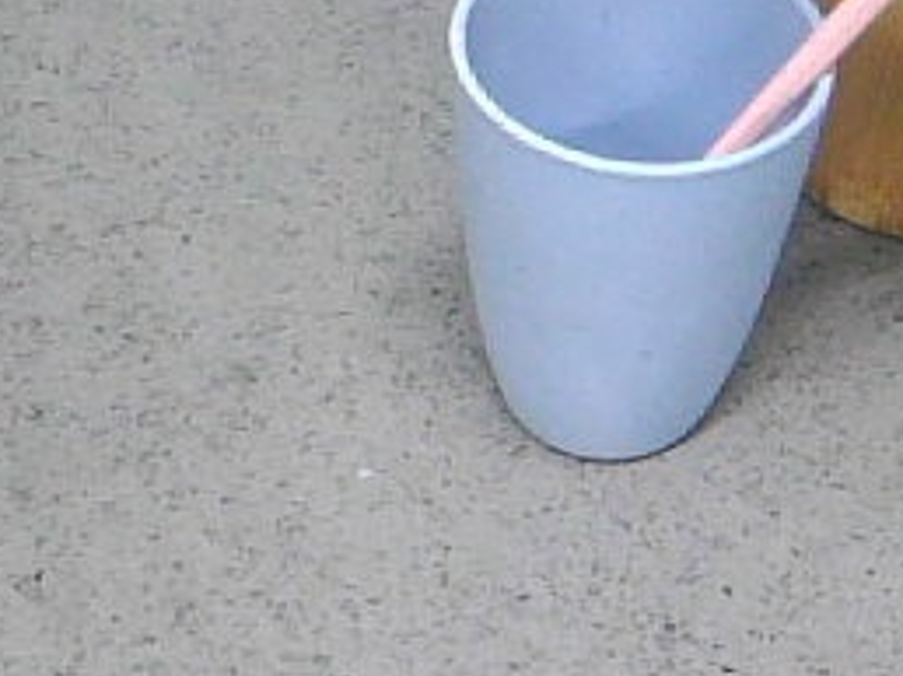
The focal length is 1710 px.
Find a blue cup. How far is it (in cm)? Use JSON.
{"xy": [614, 43], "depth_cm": 39.1}
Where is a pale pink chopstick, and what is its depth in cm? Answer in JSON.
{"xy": [838, 40], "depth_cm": 33.7}
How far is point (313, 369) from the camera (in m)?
0.434
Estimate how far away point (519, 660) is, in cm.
38.5
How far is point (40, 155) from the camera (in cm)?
47.5
